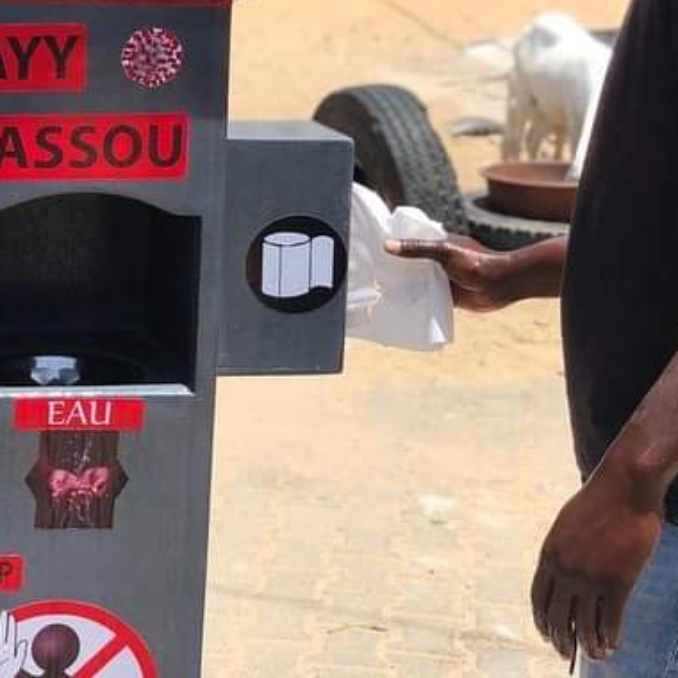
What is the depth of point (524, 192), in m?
6.664
